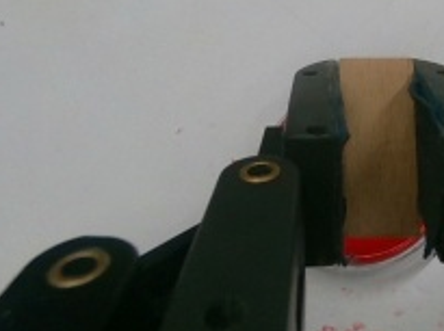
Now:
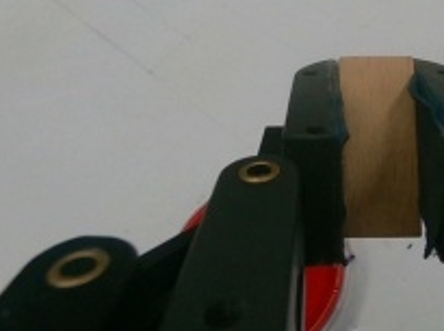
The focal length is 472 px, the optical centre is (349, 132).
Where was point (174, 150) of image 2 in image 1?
[262, 49]
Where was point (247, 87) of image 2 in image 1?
out of view
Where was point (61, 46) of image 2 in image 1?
out of view
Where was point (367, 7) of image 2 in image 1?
out of view
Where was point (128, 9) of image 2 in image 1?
out of view
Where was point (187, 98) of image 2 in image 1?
out of view
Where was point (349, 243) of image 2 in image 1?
out of view
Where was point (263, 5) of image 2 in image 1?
out of view
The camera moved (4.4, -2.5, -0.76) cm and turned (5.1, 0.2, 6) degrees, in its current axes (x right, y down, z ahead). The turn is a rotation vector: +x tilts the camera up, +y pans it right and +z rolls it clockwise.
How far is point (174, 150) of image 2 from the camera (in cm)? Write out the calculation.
Match in image 1: (262, 49)
Lens distortion: small
Corrected for the turn = (262, 49) rotated by (-5.1, -0.2, -6) degrees = (255, 101)
Parallax in x = 255 - 174 = 81 px
Pixels from centre = 255 - 349 = -94 px
Depth = (focal length * move right - pixels from centre * move ahead) / parallax = (472 * 4.4 - (-94) * (-0.76)) / 81 = (2076.8 - 71.44) / 81 = 2005.36 / 81 = 24.8 cm
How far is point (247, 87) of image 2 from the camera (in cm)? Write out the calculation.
Match in image 1: out of view, so can't triangulate
Depth ≈ 25.9 cm
